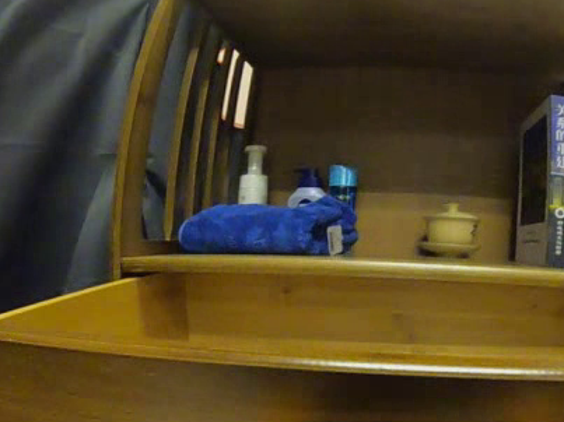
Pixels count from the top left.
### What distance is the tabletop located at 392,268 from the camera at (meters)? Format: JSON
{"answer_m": 0.396}

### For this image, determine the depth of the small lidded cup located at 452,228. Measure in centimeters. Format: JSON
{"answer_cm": 65.9}

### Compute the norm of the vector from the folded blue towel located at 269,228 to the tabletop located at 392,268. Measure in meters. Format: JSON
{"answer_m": 0.170}

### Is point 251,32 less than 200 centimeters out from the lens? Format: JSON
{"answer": true}

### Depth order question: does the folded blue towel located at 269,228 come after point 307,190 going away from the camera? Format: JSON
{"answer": false}

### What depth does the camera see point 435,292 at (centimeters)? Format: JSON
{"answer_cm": 41.7}

